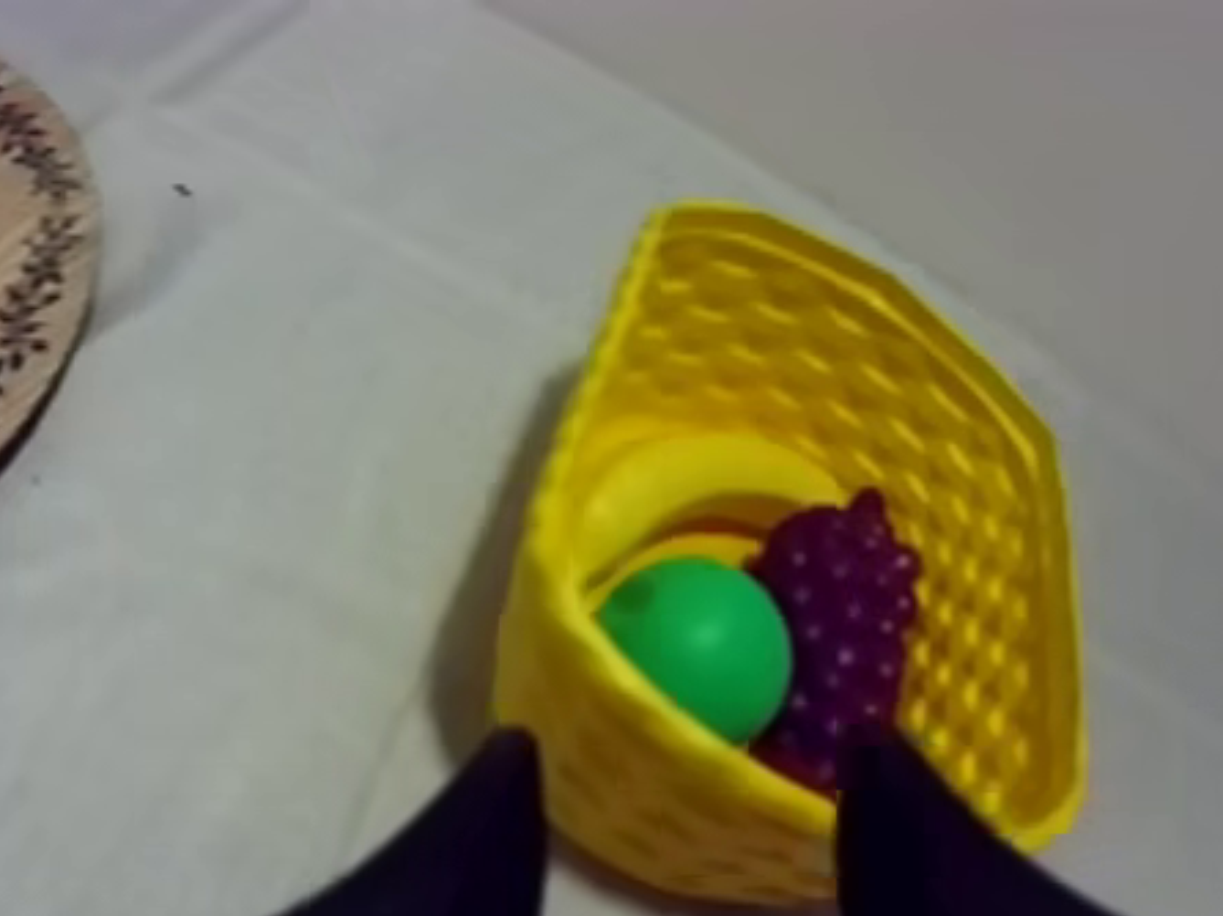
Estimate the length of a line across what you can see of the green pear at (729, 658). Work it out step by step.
Physical span ~ 6.0 cm
Endpoints: (640, 568), (779, 708)
Apparent span = sqrt((779 - 640)**2 + (708 - 568)**2) = 197 px
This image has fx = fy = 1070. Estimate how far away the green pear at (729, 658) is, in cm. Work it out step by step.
Distance = focal length * physical span / apparent span = 1070 * 6.0 / 197 = 32.6 cm
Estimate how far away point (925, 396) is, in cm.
40.2
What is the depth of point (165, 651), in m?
0.275
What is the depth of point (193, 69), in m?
0.406
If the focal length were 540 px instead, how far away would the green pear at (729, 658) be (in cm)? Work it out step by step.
Distance = focal length * physical span / apparent span = 540 * 6.0 / 197 = 16.4 cm
